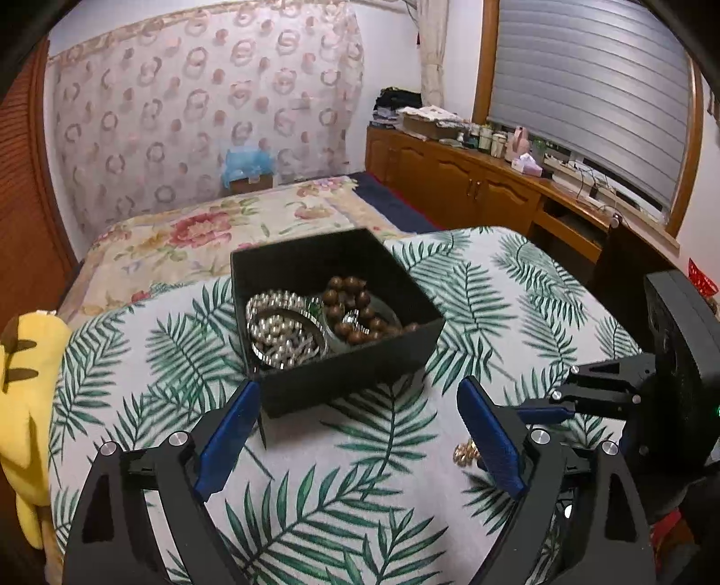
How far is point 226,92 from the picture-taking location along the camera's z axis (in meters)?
1.264

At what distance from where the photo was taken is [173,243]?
85.6 centimetres

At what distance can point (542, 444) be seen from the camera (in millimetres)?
63

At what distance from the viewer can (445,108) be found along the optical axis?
165.0cm

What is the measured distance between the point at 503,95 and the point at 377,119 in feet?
3.330

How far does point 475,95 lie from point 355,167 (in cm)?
115.3

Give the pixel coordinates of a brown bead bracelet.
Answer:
(355, 311)

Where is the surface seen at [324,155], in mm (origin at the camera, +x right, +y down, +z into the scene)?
(-271, -1158, 1893)

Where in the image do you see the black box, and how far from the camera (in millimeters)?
(342,360), 156 millimeters

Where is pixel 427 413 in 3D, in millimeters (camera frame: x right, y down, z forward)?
(49, 77, 186)

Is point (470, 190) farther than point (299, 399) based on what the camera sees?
Yes

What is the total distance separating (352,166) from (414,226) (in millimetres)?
1402

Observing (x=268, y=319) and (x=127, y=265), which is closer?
(x=268, y=319)

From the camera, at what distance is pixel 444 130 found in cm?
141.5

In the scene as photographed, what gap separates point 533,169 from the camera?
1098 mm

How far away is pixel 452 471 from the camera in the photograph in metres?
0.153

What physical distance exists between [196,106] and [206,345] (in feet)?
6.291

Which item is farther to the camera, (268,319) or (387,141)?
(387,141)

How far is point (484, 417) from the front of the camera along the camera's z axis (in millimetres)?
85
